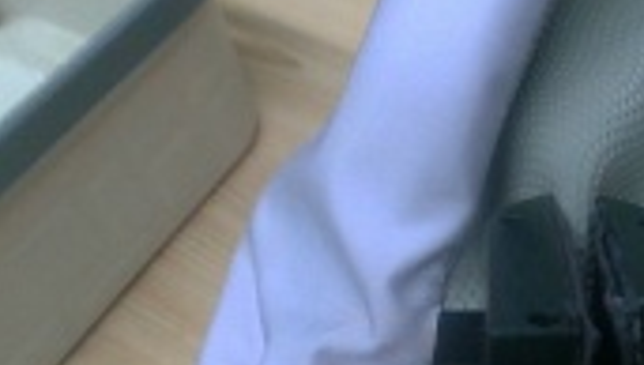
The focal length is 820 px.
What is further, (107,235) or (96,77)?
(107,235)

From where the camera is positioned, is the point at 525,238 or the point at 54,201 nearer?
the point at 525,238

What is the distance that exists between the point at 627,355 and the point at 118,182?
0.747ft

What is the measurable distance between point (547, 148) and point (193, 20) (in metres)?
0.180

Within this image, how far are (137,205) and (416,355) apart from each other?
17.8 centimetres

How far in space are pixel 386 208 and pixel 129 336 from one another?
0.639ft

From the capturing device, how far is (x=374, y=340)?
0.133 meters

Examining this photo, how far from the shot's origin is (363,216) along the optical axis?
0.408 feet

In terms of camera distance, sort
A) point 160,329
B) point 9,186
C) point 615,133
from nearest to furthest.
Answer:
point 615,133 → point 9,186 → point 160,329

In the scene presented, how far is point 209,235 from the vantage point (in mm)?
315

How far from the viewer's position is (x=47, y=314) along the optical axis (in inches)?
10.94

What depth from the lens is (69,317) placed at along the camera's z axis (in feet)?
0.942

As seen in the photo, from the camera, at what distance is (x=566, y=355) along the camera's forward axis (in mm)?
73

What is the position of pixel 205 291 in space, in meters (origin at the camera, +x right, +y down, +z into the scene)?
(-0.039, 0.039, 0.299)

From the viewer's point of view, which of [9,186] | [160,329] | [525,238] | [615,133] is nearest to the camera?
[525,238]

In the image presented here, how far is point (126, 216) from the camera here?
0.290m

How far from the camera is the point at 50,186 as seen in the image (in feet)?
0.845

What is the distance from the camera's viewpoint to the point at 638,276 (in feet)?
0.261

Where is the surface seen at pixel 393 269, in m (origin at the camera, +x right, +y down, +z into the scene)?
(0.011, 0.013, 0.126)

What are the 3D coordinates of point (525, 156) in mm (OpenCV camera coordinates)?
(32, -4, 125)

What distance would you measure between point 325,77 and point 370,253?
23.5cm

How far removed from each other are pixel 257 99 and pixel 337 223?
0.231 meters

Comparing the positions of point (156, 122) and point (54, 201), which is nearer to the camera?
point (54, 201)
